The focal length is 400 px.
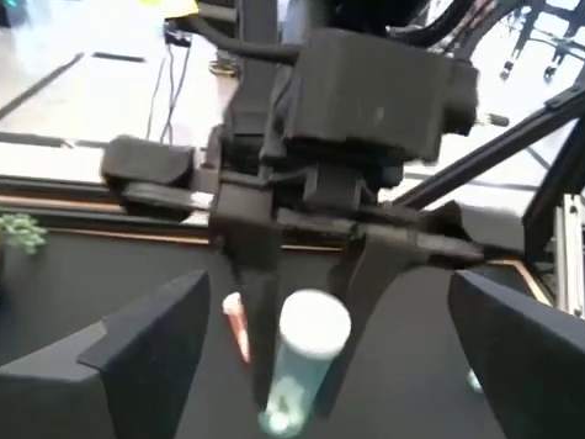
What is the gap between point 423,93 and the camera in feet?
0.402

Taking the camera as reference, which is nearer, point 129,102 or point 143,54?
point 129,102

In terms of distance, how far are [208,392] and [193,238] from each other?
0.642 feet

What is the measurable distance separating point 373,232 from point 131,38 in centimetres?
425.5

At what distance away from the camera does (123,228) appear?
46.3cm

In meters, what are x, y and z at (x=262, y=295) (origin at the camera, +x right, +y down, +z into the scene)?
(-0.012, 0.031, 0.162)

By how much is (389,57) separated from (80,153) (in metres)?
2.289

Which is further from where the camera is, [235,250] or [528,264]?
[528,264]

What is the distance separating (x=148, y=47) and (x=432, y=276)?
3793 millimetres

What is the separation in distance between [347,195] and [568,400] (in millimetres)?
104

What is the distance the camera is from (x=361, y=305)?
0.168 meters

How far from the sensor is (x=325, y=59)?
0.122m

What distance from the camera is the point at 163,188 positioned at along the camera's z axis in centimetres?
15.3

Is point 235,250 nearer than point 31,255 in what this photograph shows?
Yes

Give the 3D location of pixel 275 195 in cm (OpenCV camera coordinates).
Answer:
(-0.7, -1.0, 16.8)

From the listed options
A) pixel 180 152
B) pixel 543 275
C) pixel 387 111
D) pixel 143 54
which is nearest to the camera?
pixel 387 111

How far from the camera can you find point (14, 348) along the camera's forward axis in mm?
330

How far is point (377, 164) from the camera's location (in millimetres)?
151

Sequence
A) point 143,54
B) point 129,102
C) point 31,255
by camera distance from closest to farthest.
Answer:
point 31,255 < point 129,102 < point 143,54

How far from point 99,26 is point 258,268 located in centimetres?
462.4

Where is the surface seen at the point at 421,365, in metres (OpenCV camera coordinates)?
(0.121, 0.137, 0.373)

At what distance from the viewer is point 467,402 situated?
1.138 feet

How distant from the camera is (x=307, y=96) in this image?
12.7 cm
